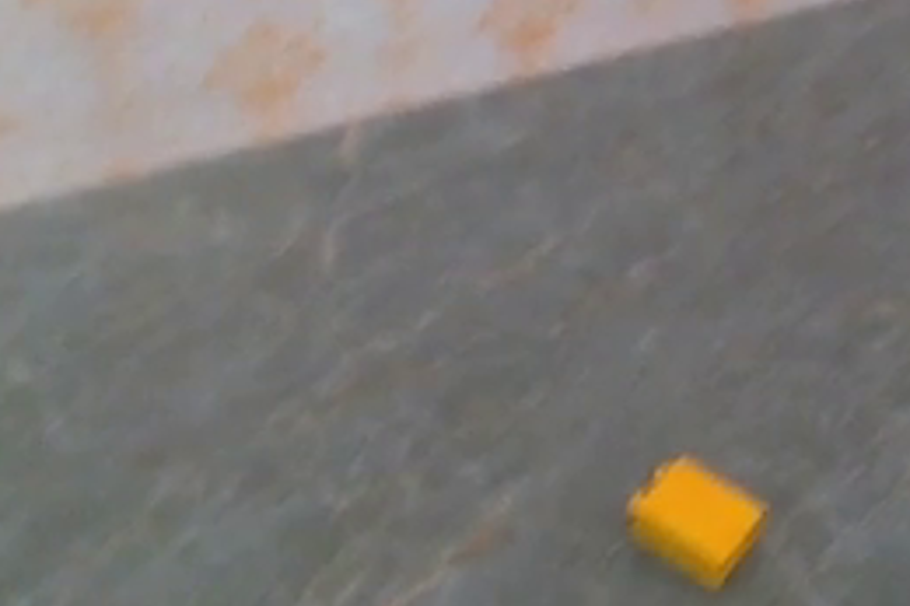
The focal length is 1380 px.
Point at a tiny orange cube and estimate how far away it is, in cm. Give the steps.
Pixel: (694, 520)
Edge pixels: (646, 489), (743, 551)
Size in the image = √((743 − 646)² + (551 − 489)²) = 115 px
True size ≈ 4.2 cm
Distance from the camera = focal length × true size ÷ size in the image = 1380 × 4.2 ÷ 115 = 50.4 cm
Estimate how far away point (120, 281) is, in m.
0.594
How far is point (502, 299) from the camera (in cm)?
60.9
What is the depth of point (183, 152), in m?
0.665
